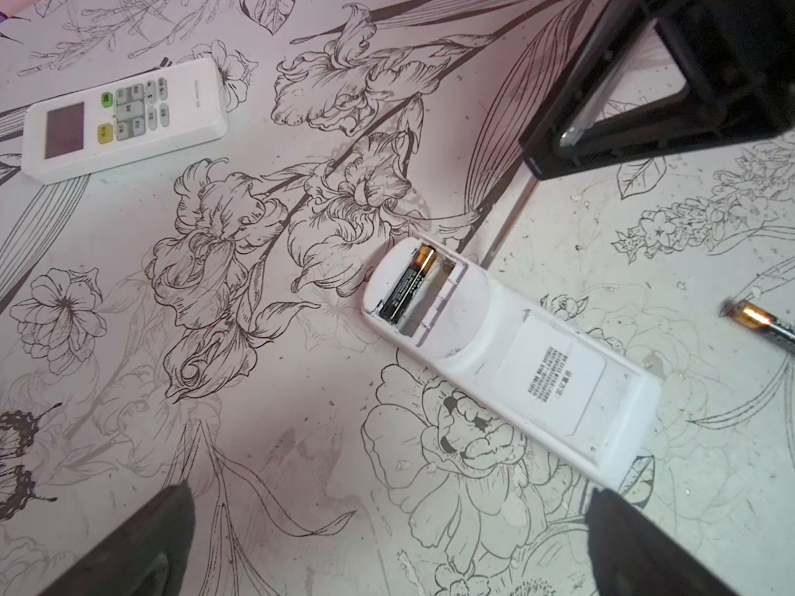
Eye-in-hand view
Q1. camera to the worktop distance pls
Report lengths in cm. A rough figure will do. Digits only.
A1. 20

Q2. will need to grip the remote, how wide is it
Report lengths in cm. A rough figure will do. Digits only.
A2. 5

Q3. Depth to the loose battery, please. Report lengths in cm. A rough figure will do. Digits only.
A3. 20

